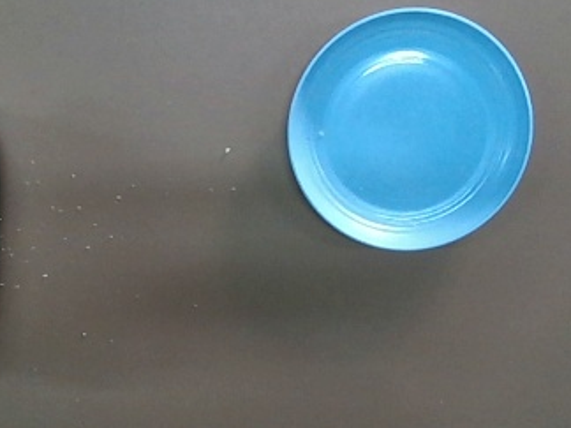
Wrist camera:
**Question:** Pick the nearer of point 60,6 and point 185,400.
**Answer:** point 60,6

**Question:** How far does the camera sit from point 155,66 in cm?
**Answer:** 56.4 cm

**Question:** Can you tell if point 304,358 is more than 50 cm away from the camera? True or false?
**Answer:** true

